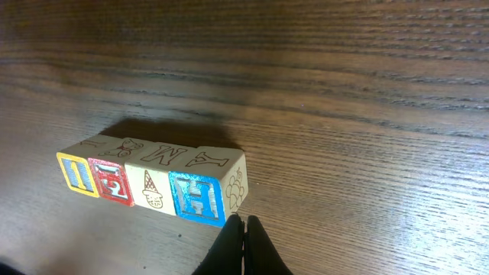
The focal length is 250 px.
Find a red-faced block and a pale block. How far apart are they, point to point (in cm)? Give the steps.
Red-faced block: pixel (105, 163), depth ≈ 14.3 cm
Pale block: pixel (148, 167), depth ≈ 13.1 cm
Difference in the image plane ≈ 3.0 cm
Depth difference = 14.3 − 13.1 = 1.2 cm
Distance = √(difference in the image plane² + depth difference²) = √(3.0² + 1.2²) = 3.2 cm
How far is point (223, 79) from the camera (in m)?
0.13
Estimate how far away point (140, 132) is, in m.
0.17
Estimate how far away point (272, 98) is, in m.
0.12
